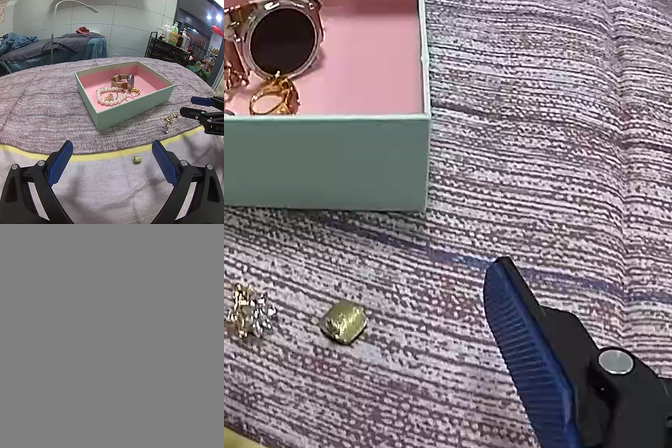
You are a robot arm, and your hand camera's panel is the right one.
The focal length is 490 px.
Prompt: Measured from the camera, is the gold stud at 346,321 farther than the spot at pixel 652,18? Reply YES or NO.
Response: NO

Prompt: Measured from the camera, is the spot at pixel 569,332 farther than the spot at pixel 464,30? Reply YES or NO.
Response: NO

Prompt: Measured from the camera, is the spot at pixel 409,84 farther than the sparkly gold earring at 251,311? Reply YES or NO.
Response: YES

